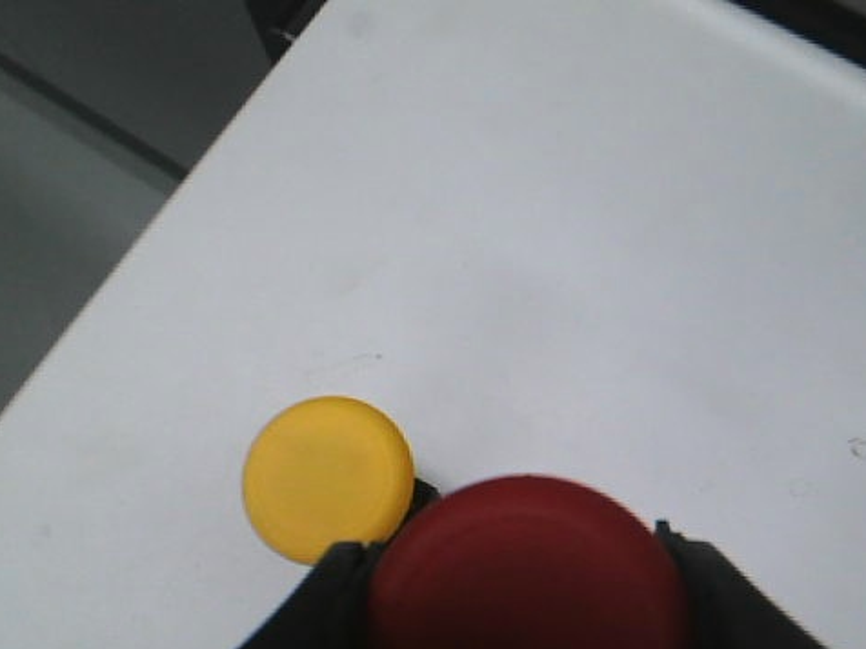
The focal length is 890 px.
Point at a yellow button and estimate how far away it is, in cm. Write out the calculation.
Location: (328, 477)
Endpoints: (245, 501), (408, 450)
Size in the image = √((408 − 245)² + (501 − 450)²) = 171 px
True size ≈ 3.6 cm
Distance from the camera = focal length × true size ÷ size in the image = 890 × 3.6 ÷ 171 = 18.7 cm
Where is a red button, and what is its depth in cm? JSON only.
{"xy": [532, 628], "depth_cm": 10.0}
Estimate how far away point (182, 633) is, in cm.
25.8
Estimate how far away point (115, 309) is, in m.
0.285
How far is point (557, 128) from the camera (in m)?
0.301
